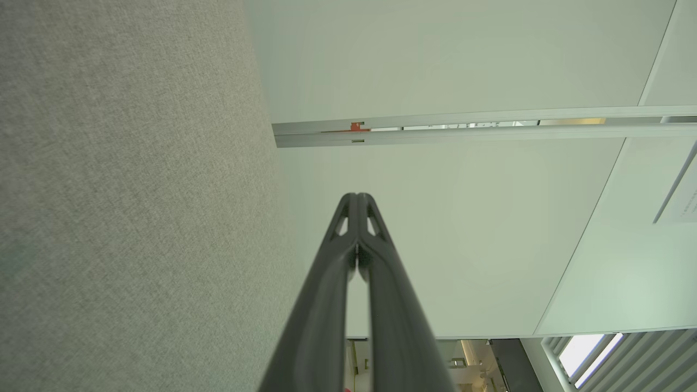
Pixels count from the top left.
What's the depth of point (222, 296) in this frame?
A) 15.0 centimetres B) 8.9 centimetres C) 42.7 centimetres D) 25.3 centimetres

D) 25.3 centimetres

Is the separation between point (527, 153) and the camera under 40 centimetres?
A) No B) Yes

A) No

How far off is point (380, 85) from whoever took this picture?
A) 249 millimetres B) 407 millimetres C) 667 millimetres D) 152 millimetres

C) 667 millimetres

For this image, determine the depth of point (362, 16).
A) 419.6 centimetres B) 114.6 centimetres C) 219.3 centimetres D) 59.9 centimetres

D) 59.9 centimetres

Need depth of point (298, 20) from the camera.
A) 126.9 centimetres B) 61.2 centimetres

B) 61.2 centimetres

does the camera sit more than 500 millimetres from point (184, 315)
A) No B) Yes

A) No

